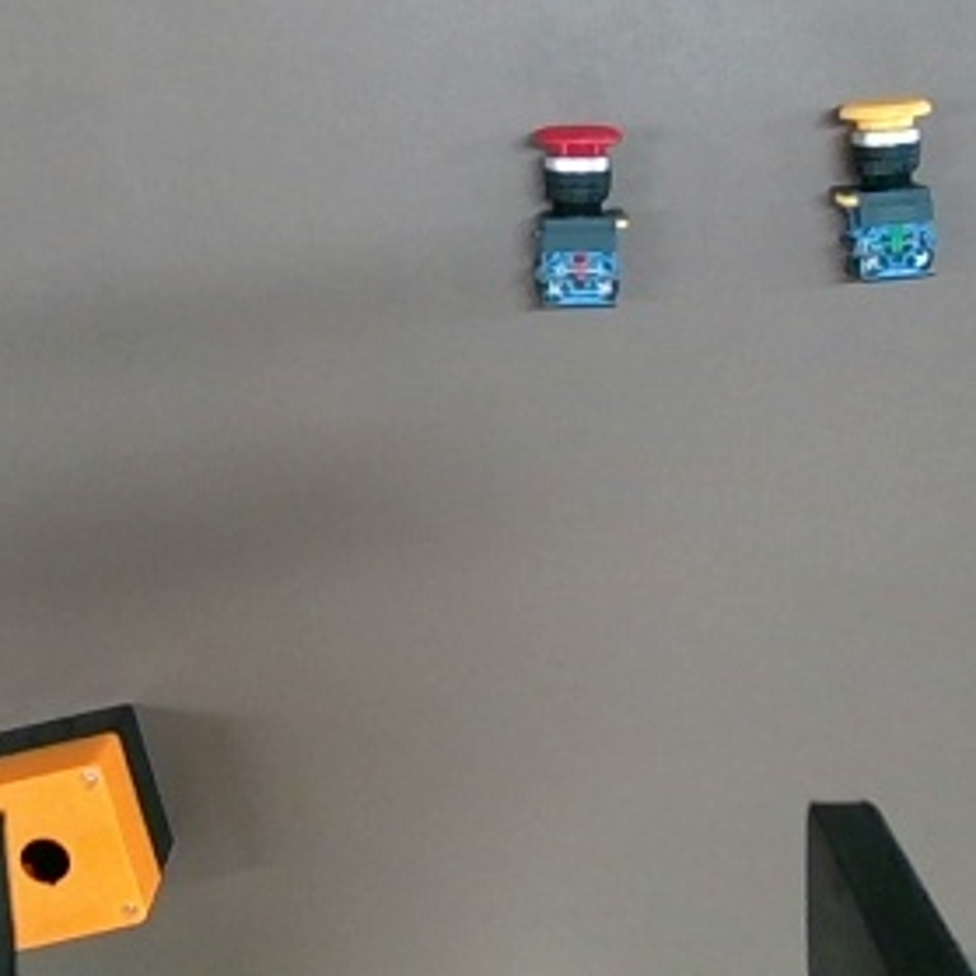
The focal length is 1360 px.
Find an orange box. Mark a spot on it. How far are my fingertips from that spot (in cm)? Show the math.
Where the fingertips would meet: at (408, 830), depth ≈ 16.4 cm
Orange box: at (75, 795), depth ≈ 58.1 cm
Forward = object depth - fingertip depth = 58.1 - 16.4 = 41.7 cm
Right of the fingertips ≈ -17.1 cm
Down from the fingertips ≈ 13.8 cm
Distance = √(forward² + right² + down²) = √(41.7² + (-17.1)² + 13.8²) = 47.1 cm
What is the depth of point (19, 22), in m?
0.587
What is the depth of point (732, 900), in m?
0.664
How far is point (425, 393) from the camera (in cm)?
61.8
